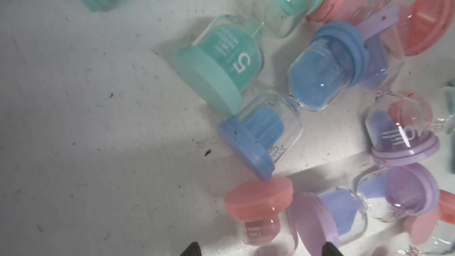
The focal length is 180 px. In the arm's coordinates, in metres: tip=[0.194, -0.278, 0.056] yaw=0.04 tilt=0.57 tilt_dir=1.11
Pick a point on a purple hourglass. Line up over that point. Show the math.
Purple hourglass: pixel (335, 216)
Where the gripper would land: (239, 228)
Error right in the image ≈ 0.059 m
Error up in the image ≈ 0.007 m
Image right, in the arm's axes = (cos(yaw), sin(yaw)) = (cos(0.04), sin(0.04)) = (0.999, 0.040)
Image up, in the arm's axes = (-sin(yaw), cos(yaw)) = (-0.040, 0.999)
Move = error right × image right + error up × image up = 0.059 × (0.999, 0.040) + 0.007 × (-0.040, 0.999) = (0.059, 0.009) m
Goal = tip + move = (0.194, -0.278) + (0.059, 0.009) = (0.253, -0.269) m
Length of the move = √(0.059² + 0.009²) = 0.060 m
Already lined up (within 0.02 m)? 0.060 ≥ 0.02, so no
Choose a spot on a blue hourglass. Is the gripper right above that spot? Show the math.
Blue hourglass: pixel (261, 133)
Where the gripper would land: (239, 228)
Error right in the image ≈ 0.010 m
Error up in the image ≈ 0.056 m
Image right, in the arm's axes = (cos(yaw), sin(yaw)) = (cos(0.04), sin(0.04)) = (0.999, 0.040)
Image up, in the arm's axes = (-sin(yaw), cos(yaw)) = (-0.040, 0.999)
Move = error right × image right + error up × image up = 0.010 × (0.999, 0.040) + 0.056 × (-0.040, 0.999) = (0.008, 0.056) m
Goal = tip + move = (0.194, -0.278) + (0.008, 0.056) = (0.202, -0.222) m
Length of the move = √(0.008² + 0.056²) = 0.057 m
Lined up (within 0.02 m)? 0.057 ≥ 0.02, so no
